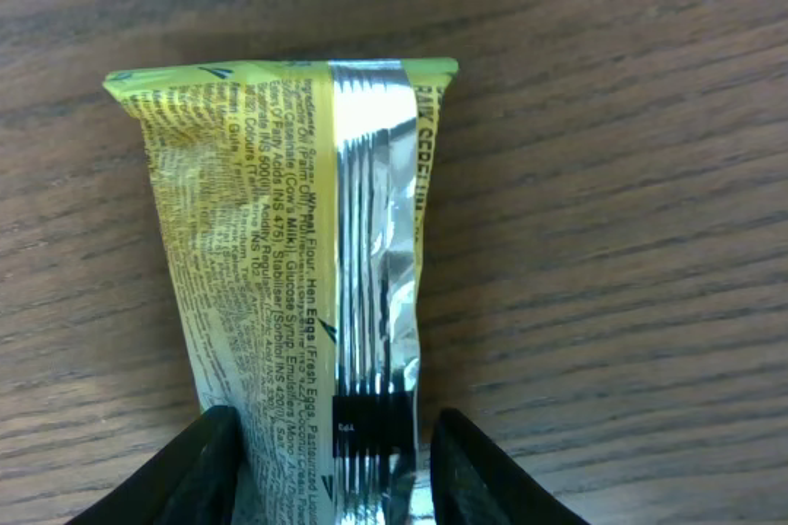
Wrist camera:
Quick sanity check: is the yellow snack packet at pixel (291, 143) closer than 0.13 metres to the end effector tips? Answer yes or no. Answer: Yes
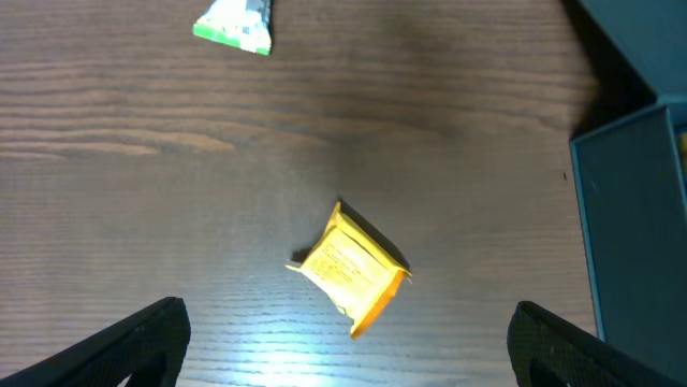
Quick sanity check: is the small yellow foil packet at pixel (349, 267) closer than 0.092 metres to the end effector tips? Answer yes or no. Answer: No
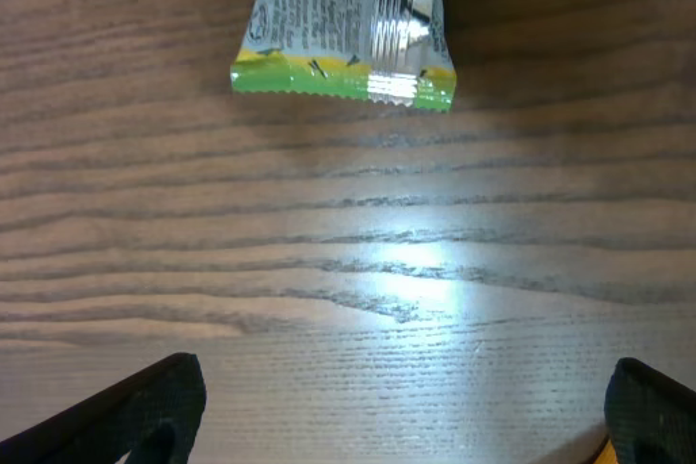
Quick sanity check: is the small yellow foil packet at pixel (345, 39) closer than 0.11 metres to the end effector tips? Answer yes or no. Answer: Yes
